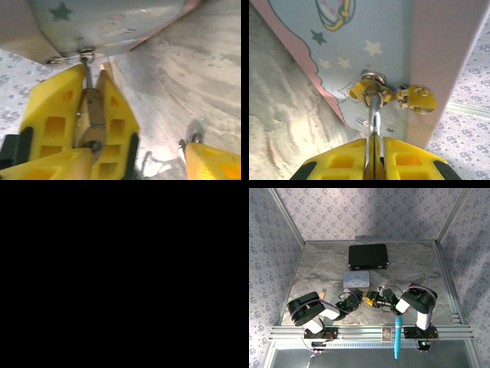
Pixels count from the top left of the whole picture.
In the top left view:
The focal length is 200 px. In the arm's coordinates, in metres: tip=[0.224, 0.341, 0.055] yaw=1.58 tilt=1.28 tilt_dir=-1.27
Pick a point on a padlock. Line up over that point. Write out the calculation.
Padlock: at (92, 115)
Where the gripper would land: (209, 131)
Offset right in the picture: about -0.014 m
Offset up in the picture: about 0.019 m
Picture right, in the arm's axes = (cos(yaw), sin(yaw)) = (cos(1.58), sin(1.58)) = (-0.009, 1.000)
Picture up, in the arm's axes = (-sin(yaw), cos(yaw)) = (-1.000, -0.009)
Move = offset right * picture right + offset up * picture up = -0.014 * (-0.009, 1.000) + 0.019 * (-1.000, -0.009) = (-0.019, -0.014) m
Goal = tip + move = (0.224, 0.341) + (-0.019, -0.014) = (0.205, 0.327) m
Distance to move = sqrt((-0.019)^2 + (-0.014)^2) = 0.024 m
Already lined up (within 0.02 m)? 0.024 >= 0.02, so no
